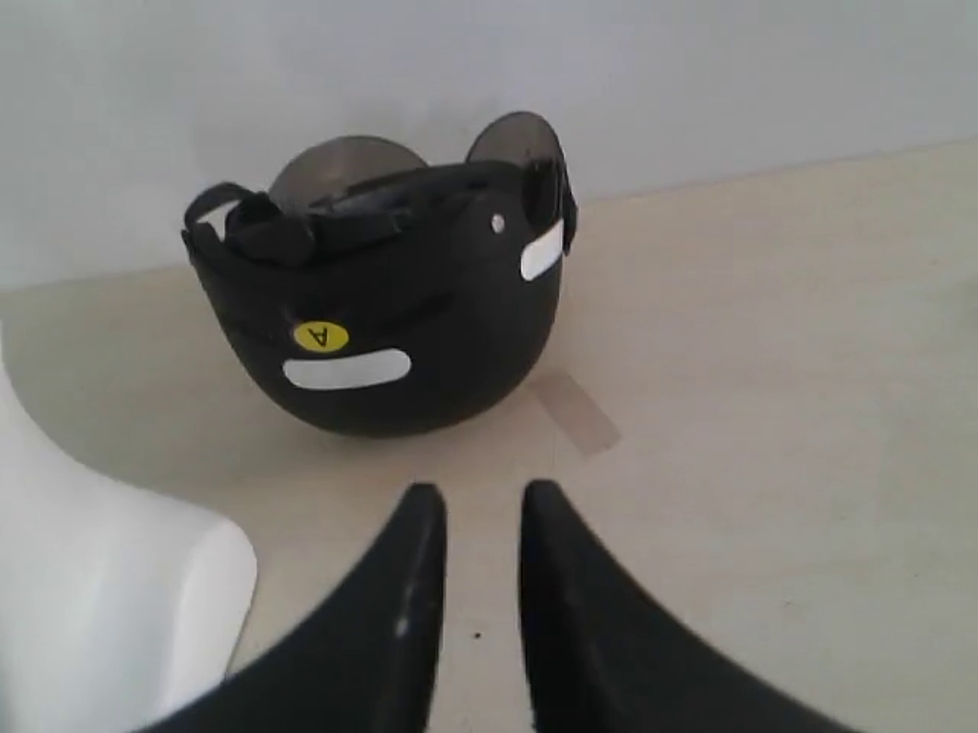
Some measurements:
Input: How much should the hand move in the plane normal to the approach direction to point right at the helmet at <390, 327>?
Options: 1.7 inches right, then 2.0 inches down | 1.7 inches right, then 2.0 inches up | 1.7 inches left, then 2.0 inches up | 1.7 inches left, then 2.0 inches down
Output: 1.7 inches left, then 2.0 inches down
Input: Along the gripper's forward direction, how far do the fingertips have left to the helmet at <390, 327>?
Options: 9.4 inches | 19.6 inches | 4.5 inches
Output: 9.4 inches
